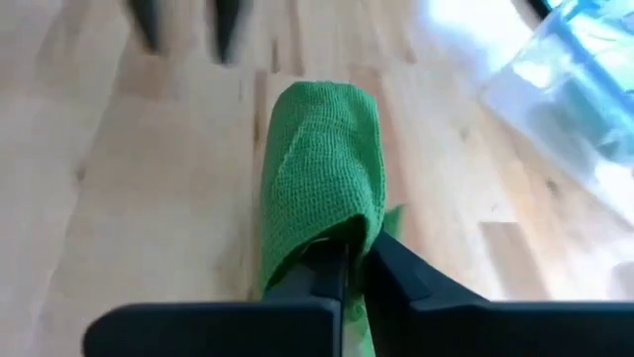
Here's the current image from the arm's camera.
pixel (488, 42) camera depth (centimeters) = 43.2
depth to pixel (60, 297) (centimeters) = 14.1
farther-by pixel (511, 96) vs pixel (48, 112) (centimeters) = 19.4
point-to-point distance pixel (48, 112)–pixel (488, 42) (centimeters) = 48.0
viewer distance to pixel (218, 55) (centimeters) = 16.5
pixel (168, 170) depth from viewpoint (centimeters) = 18.8
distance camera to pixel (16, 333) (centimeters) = 13.0
